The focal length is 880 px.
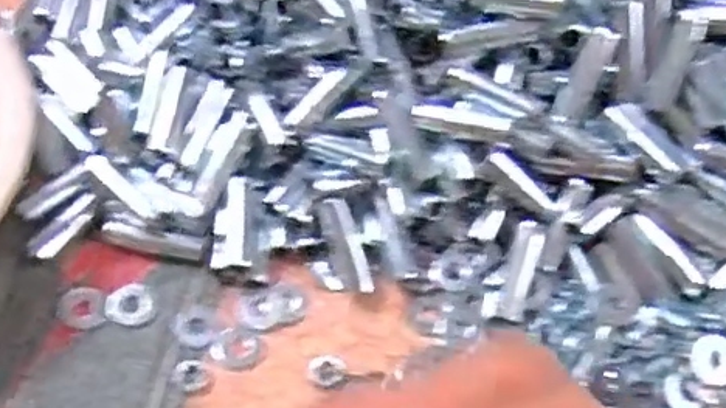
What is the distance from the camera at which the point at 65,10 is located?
1.416 feet

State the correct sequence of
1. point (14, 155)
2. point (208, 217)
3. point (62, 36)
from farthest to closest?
1. point (62, 36)
2. point (208, 217)
3. point (14, 155)

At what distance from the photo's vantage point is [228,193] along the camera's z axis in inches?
14.76

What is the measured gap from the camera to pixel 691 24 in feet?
1.217

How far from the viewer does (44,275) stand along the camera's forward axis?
36.1 cm

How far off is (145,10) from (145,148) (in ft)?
0.273

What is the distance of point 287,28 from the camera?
39.7 centimetres

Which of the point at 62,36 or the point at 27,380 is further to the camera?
the point at 62,36

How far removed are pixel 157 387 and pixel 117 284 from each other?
0.162 feet

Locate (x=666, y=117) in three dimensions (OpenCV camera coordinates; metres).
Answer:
(0.131, -0.038, 0.379)

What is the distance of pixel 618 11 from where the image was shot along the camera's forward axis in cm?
37.7

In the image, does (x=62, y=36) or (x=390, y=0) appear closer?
(x=390, y=0)

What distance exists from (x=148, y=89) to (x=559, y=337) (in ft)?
0.679

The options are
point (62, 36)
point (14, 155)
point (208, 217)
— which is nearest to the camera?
point (14, 155)

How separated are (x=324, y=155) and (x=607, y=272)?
13.1 centimetres

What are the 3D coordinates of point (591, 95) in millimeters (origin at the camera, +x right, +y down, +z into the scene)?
(98, -47, 376)

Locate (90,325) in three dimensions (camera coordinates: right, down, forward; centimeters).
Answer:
(-11.0, 4.9, 35.7)

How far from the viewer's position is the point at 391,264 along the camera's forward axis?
0.374m

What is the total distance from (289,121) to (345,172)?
0.107 ft

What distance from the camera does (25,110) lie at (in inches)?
13.62

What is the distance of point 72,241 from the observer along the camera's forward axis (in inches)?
14.45

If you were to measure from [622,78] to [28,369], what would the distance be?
27.2 cm

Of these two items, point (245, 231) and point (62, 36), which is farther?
point (62, 36)
